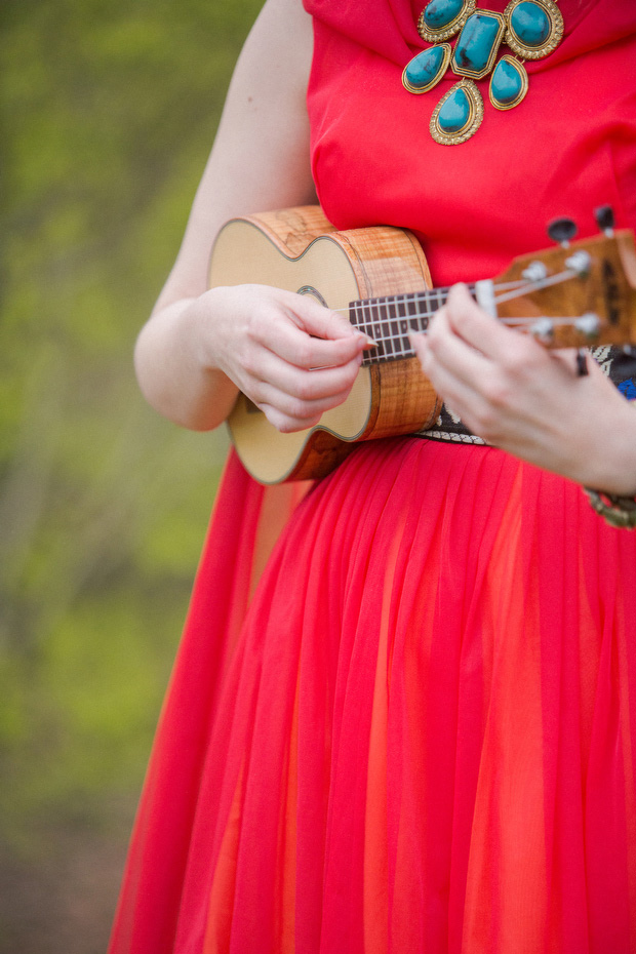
What distance separates the wooden ukulele body from the camera?
Answer: About 91.3cm.
Judging by the image, how wide do you think the wooden ukulele body is?
Answer: About 19.5cm.
To grasp the ukulele neck, what opening width is needed?
Answer: About 4.0cm.
